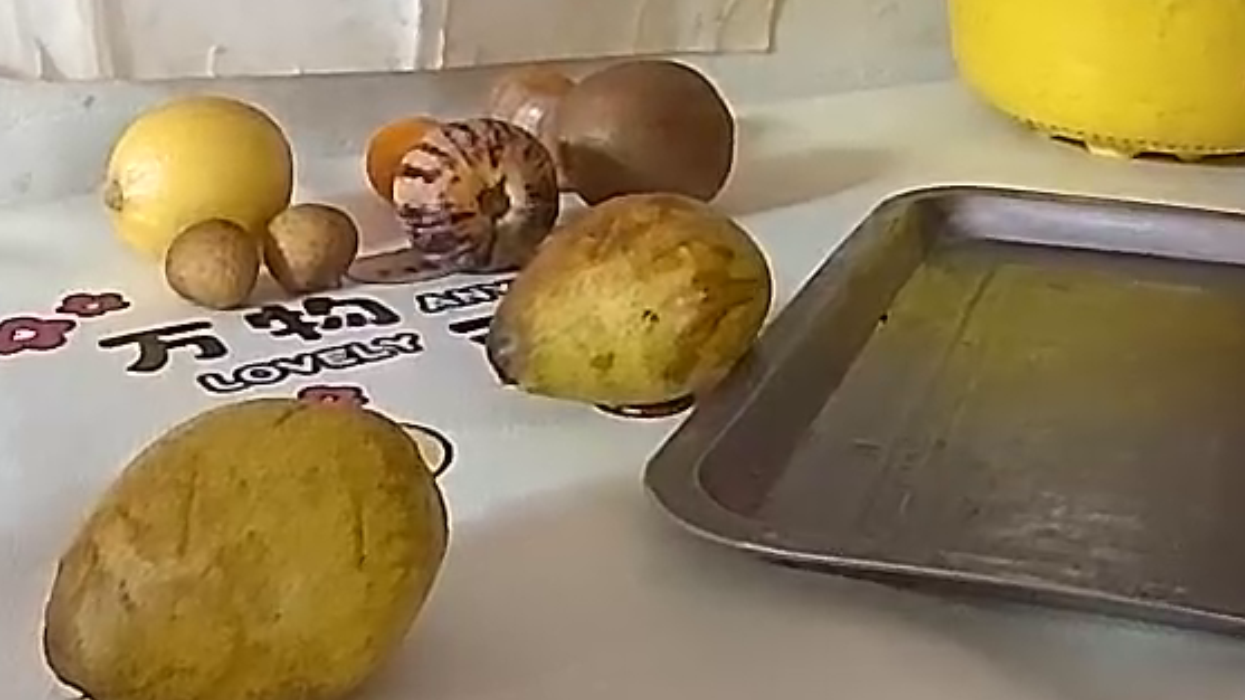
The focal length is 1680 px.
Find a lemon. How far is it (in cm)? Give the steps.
Position in the image: (202, 175)
Endpoints: (100, 195), (292, 151)
Apparent span = √((292 − 100)² + (195 − 151)²) = 197 px
Physical span ≈ 6.2 cm
Distance from the camera = focal length × physical span / apparent span = 1680 × 6.2 / 197 = 52.9 cm
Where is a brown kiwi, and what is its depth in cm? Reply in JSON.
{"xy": [647, 133], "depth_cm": 56.2}
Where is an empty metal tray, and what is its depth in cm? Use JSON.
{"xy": [1134, 423], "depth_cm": 43.6}
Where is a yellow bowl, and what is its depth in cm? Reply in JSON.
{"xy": [1134, 34], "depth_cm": 65.6}
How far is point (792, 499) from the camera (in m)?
0.387
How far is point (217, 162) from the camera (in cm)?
49.6
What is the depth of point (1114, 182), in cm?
67.1
